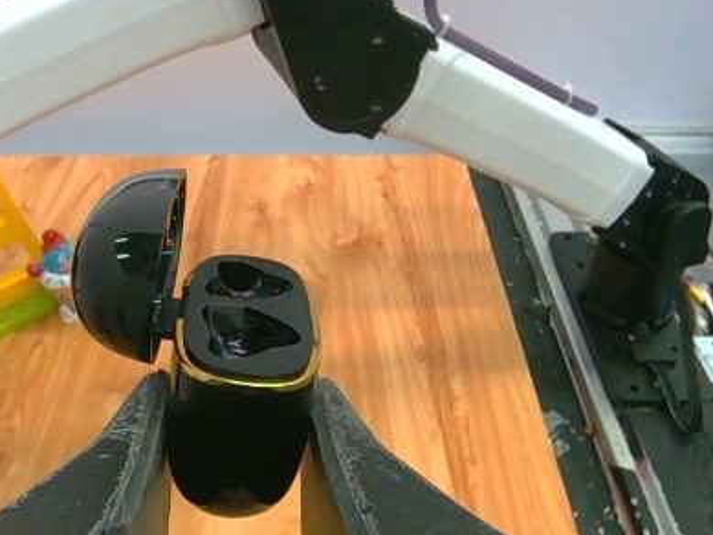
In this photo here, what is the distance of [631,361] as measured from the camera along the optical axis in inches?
23.30

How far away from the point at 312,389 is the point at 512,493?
41.2 cm

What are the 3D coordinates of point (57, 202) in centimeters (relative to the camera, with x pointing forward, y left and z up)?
(73.7, 28.8, 6.3)

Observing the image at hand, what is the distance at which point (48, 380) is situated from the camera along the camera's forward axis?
0.55 metres

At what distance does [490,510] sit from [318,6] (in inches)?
12.15

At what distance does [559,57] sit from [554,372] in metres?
0.39

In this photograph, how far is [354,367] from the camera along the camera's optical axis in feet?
1.91

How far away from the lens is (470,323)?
629mm

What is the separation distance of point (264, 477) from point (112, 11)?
31.3 centimetres

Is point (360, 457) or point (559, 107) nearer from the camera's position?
point (360, 457)

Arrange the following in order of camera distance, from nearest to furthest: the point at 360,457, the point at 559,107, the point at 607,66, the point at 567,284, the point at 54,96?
the point at 360,457
the point at 54,96
the point at 559,107
the point at 567,284
the point at 607,66

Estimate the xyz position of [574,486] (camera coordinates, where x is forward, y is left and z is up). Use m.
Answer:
(0.519, -0.136, -0.139)

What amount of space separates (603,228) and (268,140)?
0.42 m

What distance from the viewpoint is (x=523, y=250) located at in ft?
2.35

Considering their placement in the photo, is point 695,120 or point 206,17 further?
point 695,120

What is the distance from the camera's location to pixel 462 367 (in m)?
0.59

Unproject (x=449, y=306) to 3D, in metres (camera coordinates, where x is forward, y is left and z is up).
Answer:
(0.644, -0.071, -0.032)

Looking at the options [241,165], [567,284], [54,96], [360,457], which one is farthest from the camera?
[241,165]

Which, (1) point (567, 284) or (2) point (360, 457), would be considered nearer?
(2) point (360, 457)

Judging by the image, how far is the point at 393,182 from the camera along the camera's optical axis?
0.79 m

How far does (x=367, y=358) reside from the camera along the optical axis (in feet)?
1.94

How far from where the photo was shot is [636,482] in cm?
51.6

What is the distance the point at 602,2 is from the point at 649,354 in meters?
0.40
